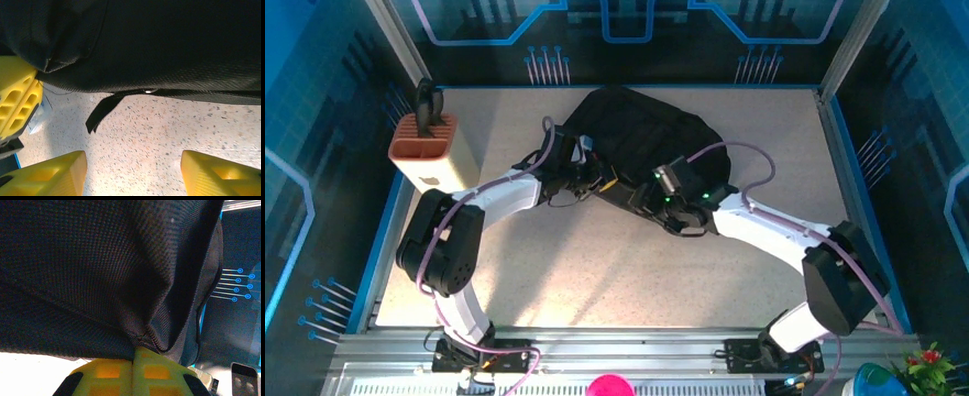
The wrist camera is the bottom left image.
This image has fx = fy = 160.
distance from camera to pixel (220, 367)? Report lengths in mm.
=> 638 millimetres
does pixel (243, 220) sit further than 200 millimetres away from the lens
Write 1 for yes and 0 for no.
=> 1
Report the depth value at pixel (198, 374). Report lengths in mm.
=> 508 millimetres
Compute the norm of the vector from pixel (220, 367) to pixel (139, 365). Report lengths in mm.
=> 721 millimetres
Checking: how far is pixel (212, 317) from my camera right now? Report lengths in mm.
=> 656 millimetres
